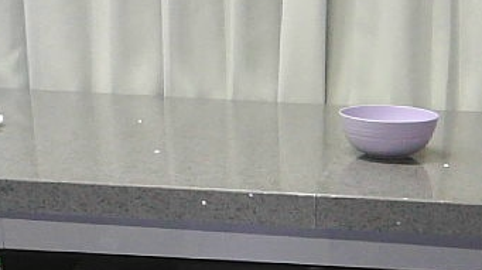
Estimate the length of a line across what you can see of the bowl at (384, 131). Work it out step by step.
Real size ≈ 11.2 cm
Endpoints: (345, 131), (433, 131)
Size in the image = 433 − 345 = 88 px
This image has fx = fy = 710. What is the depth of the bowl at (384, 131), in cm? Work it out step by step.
Depth = focal length × real size ÷ size in the image = 710 × 11.2 ÷ 88 = 90.4 cm
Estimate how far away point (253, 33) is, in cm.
135.9
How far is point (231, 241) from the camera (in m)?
0.795
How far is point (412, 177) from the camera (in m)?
0.847
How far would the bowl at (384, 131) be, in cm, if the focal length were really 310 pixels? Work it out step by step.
Depth = focal length × real size ÷ size in the image = 310 × 11.2 ÷ 88 = 39.5 cm
